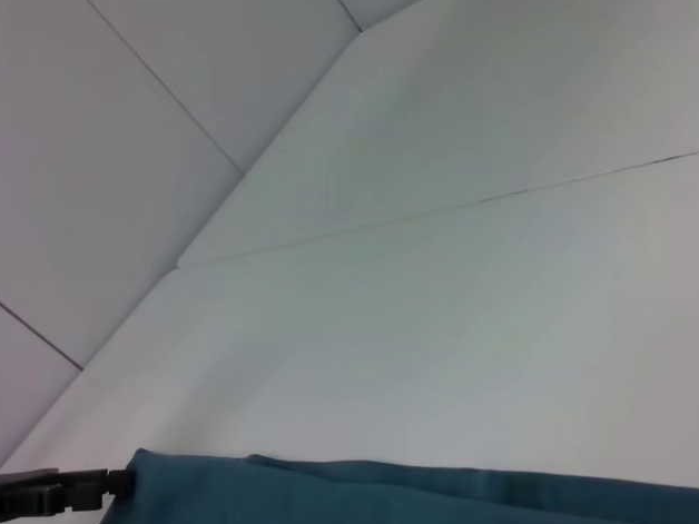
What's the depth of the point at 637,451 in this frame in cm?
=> 30.1 centimetres.
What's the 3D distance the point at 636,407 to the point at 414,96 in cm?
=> 57.9 centimetres.
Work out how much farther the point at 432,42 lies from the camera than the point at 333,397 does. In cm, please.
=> 45.1 centimetres.
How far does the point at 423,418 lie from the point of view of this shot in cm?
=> 40.4 centimetres.
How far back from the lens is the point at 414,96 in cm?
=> 82.6 centimetres.
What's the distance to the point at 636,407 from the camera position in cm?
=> 31.7 centimetres.
